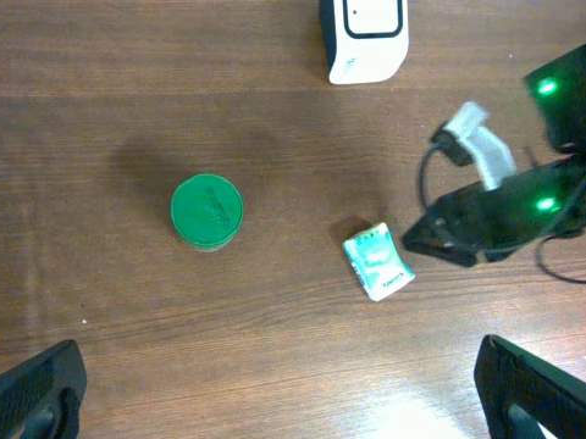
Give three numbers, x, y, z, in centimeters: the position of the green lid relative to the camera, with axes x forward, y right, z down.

(36.3, -7.0, -1.4)

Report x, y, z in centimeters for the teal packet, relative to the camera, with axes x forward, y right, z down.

(45.4, 11.5, 5.9)

